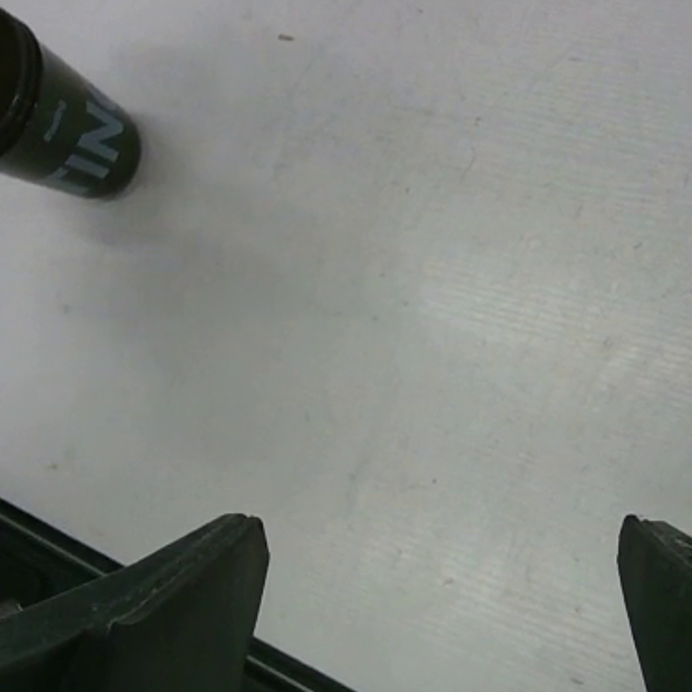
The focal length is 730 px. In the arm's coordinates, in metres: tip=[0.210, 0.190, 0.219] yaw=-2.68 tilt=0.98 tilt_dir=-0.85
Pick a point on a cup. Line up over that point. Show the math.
Cup: pixel (24, 118)
Spot straight below the gripper: (592, 469)
Offset right in the picture ~ -0.287 m
Offset up in the picture ~ 0.185 m
Picture right, in the arm's axes = (cos(yaw), sin(yaw)) = (cos(-2.68), sin(-2.68)) = (-0.895, -0.445)
Picture up, in the arm's axes = (-sin(yaw), cos(yaw)) = (0.445, -0.895)
Move = offset right * picture right + offset up * picture up = -0.287 * (-0.895, -0.445) + 0.185 * (0.445, -0.895) = (0.339, -0.038) m
New position = tip + move = (0.210, 0.190) + (0.339, -0.038) = (0.549, 0.152) m
Distance to move = sqrt(0.339**2 + (-0.038)**2) = 0.341 m
Lined up before moving (within 0.02 m)? 0.341 >= 0.02, so no
